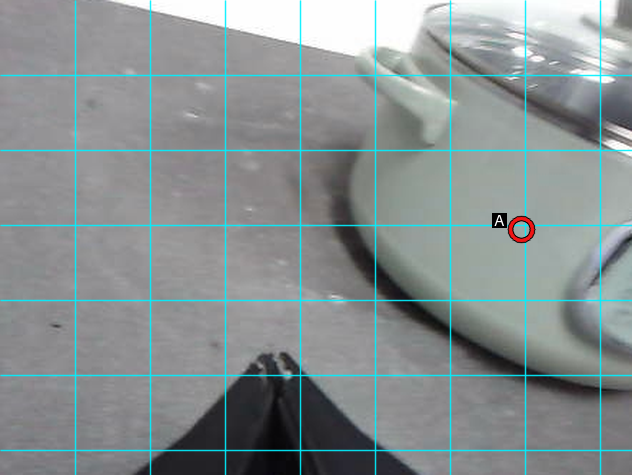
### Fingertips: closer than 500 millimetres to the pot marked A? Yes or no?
yes

